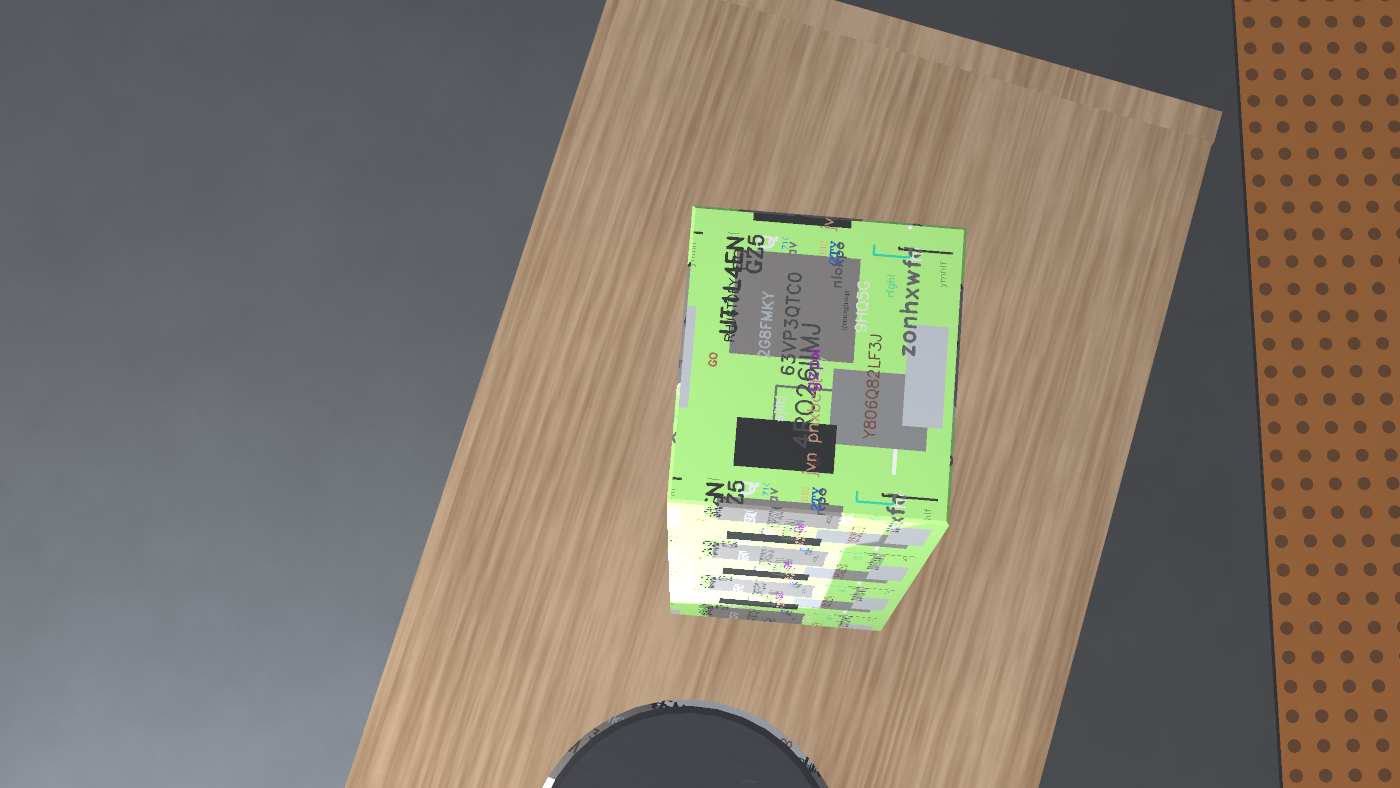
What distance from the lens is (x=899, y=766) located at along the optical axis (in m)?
0.747

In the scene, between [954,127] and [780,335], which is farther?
[954,127]

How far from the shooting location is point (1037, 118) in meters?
0.794

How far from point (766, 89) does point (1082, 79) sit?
0.342 feet

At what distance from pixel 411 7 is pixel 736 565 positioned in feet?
1.859

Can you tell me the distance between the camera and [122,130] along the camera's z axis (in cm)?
113.1

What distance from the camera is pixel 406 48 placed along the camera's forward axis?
44.92 inches

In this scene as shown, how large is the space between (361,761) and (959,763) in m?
0.185

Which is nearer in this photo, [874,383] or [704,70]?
[874,383]

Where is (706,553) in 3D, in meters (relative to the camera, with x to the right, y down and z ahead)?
(0.002, 0.042, 0.633)

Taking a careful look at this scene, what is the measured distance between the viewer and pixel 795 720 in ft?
2.459

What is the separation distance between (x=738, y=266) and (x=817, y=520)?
63 millimetres

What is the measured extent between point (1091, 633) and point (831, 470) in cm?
54.5

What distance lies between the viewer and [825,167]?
789 millimetres

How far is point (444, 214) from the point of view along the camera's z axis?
112.3 centimetres

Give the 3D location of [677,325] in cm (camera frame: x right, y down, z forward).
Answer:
(-0.7, -2.2, 77.7)

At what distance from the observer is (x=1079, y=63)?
1.142 meters

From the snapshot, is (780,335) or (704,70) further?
(704,70)

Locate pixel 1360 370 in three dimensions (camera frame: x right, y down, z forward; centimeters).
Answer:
(56.2, -2.0, 205.3)

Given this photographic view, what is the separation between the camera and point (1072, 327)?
2.553 feet

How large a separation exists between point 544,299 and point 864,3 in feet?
1.379
